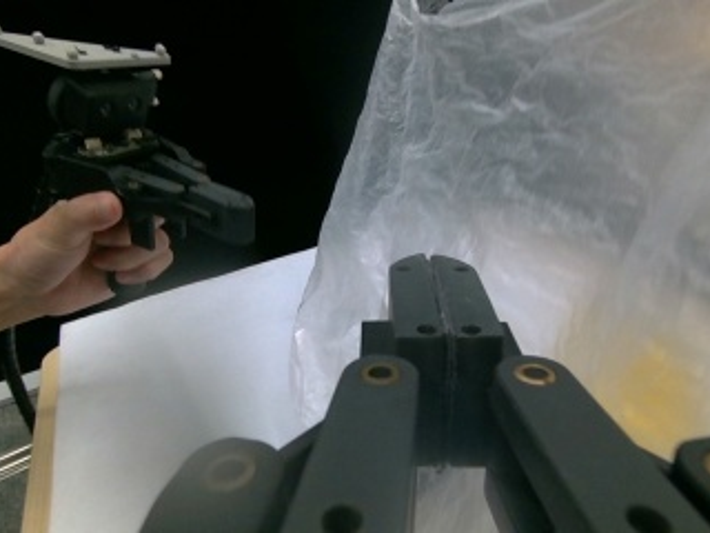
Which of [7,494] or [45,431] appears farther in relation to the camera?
[7,494]

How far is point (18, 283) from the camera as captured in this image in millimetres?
329

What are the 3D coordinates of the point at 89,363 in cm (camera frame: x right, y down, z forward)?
(-26.0, 9.5, 49.1)

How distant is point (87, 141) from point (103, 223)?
0.182 ft

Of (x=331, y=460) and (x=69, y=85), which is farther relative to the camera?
(x=69, y=85)

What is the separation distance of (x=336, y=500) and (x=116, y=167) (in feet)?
0.963

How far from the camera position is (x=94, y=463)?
38.0cm

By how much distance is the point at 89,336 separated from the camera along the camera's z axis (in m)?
0.528

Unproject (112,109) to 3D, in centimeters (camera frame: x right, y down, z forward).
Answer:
(-14.6, -9.4, 29.9)

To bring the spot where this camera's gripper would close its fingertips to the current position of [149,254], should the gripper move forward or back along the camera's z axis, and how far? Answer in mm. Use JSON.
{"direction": "forward", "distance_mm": 225}

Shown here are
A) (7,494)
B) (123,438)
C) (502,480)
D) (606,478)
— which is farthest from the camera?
(7,494)

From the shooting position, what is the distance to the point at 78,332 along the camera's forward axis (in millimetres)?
539

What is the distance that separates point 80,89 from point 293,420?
270 millimetres

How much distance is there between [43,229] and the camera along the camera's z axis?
307 millimetres

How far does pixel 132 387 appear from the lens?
45.0 cm

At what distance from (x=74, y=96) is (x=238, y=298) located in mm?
308

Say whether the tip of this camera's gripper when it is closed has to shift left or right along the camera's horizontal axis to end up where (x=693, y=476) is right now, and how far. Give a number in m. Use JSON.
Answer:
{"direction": "right", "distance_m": 0.020}

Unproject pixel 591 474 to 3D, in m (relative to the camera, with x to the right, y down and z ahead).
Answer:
(0.025, 0.022, 0.049)

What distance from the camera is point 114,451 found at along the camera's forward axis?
0.388 metres

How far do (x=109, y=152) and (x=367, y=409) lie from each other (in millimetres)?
293

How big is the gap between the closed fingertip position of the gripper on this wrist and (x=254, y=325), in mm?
421

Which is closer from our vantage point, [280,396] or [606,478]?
[606,478]

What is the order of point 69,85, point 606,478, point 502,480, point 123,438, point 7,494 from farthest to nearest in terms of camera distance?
1. point 7,494
2. point 123,438
3. point 69,85
4. point 502,480
5. point 606,478

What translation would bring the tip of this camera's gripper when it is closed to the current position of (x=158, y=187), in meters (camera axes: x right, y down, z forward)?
(-0.127, -0.051, 0.171)

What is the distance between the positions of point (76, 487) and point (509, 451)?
39.4 centimetres

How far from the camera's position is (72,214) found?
11.35 inches

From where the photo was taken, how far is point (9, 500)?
122.0 cm
